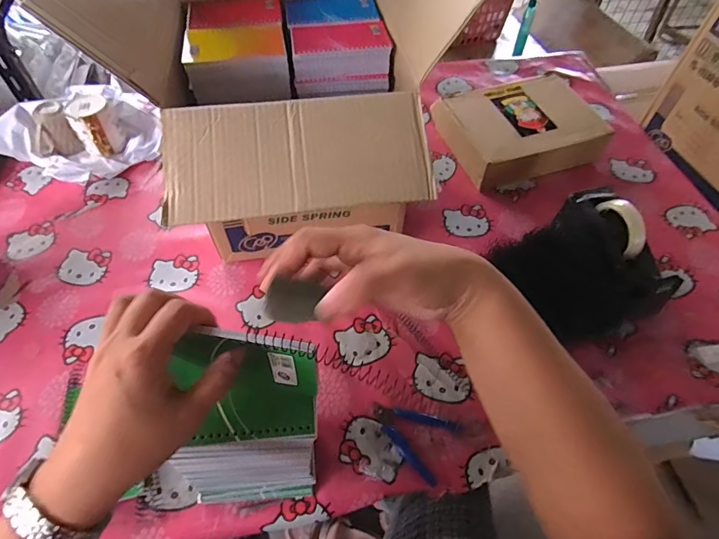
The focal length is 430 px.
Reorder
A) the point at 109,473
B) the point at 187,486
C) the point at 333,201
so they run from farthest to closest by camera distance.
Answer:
the point at 187,486, the point at 333,201, the point at 109,473

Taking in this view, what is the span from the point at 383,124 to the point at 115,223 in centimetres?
54.9

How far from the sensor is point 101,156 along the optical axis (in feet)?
2.740

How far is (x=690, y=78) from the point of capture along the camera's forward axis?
78.1 centimetres

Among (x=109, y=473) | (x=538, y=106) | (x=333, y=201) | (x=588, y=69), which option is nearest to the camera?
(x=109, y=473)

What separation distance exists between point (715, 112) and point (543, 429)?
0.776 meters

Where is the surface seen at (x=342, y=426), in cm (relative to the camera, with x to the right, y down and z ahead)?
(-2.3, 20.8, 56.6)

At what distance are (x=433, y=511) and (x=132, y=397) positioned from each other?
477mm

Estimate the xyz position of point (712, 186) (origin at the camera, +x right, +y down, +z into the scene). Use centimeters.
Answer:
(64.1, -15.1, 78.8)

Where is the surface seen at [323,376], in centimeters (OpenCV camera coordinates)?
(-5.1, 15.0, 60.0)

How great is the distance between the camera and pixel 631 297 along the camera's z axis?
603 mm

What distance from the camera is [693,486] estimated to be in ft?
3.573

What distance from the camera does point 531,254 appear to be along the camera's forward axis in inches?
29.14

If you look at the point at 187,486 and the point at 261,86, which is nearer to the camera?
the point at 187,486

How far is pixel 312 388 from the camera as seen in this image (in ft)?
1.155

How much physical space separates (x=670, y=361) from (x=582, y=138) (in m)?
0.403

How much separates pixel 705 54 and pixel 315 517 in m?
0.960

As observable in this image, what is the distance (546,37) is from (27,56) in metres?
1.716

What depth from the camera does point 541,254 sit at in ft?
2.384

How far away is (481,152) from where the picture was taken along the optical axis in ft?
2.509

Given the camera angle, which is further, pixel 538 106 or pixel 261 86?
pixel 538 106

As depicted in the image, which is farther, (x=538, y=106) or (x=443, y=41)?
(x=538, y=106)

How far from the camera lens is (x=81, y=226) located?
2.496ft
